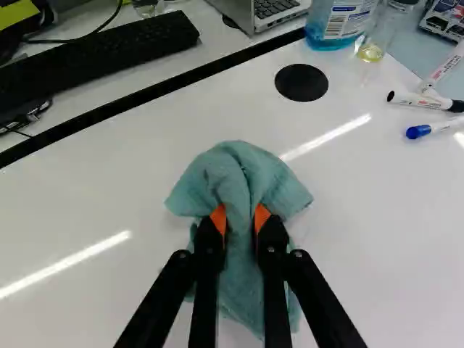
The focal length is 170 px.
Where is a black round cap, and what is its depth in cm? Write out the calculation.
Position in the image: (301, 82)
Edge pixels: (274, 83), (328, 83)
Span in the image = 328 − 274 = 54 px
Actual span ≈ 9.1 cm
Distance = focal length × actual span / span in the image = 170 × 9.1 / 54 = 28.6 cm
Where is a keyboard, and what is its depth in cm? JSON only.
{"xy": [94, 61], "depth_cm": 29.1}
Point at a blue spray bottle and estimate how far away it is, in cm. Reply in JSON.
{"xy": [339, 22], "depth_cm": 27.6}
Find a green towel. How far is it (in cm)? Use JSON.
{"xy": [243, 170], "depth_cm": 14.7}
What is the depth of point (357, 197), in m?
0.219
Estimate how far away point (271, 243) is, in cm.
11.6
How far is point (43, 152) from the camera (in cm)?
26.1
